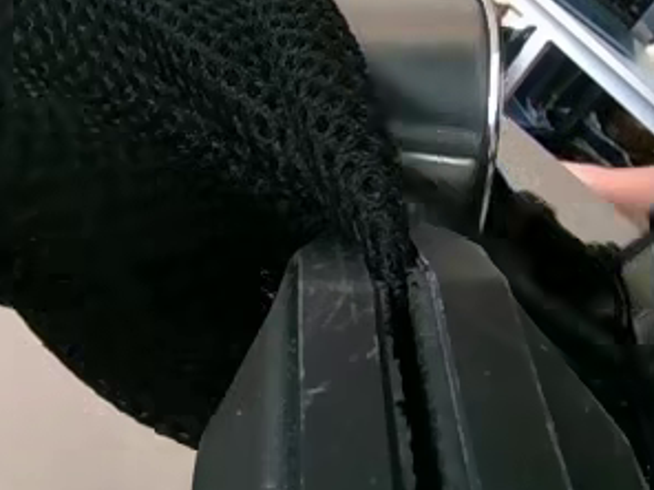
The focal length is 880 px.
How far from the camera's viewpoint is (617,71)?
1046 millimetres

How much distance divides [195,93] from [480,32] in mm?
49

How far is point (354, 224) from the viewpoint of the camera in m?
0.087

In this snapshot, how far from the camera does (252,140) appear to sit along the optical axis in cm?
9.6

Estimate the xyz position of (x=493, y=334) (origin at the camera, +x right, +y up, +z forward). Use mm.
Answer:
(14, -7, 72)

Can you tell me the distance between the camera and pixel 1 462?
20.1 cm

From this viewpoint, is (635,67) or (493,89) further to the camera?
(635,67)

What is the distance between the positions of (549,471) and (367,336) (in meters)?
0.017

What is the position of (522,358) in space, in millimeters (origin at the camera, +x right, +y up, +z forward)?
(15, -9, 70)

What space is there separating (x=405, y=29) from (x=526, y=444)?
7.4cm

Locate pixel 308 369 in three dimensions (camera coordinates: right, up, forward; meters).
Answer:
(-0.001, -0.009, 0.066)

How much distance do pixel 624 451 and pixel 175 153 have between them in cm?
5.5

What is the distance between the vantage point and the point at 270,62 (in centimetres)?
10.2

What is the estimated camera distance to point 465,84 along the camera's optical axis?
0.392ft

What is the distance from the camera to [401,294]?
7.9 centimetres

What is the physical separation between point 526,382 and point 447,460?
1.0 cm

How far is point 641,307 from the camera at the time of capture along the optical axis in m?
0.136

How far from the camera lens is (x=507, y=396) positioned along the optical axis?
0.217 feet
